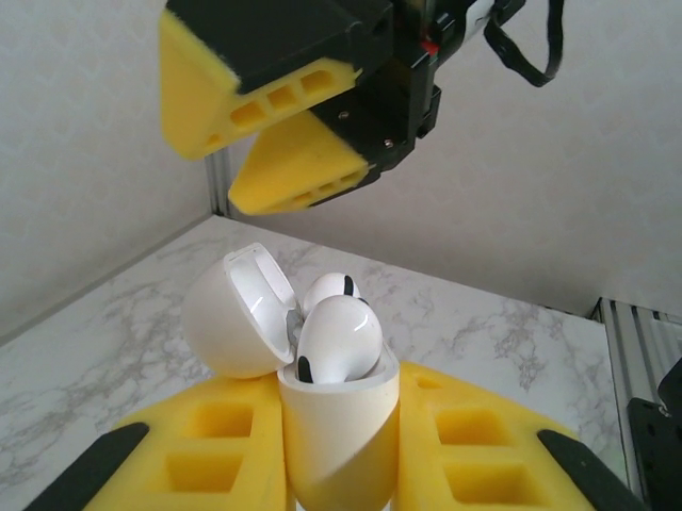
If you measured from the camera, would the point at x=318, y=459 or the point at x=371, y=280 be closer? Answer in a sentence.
Between the point at x=318, y=459 and the point at x=371, y=280, the one more in the foreground is the point at x=318, y=459.
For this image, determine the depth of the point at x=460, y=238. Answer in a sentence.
The point at x=460, y=238 lies at roughly 71 cm from the camera.
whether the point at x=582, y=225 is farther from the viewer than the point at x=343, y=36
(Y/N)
Y
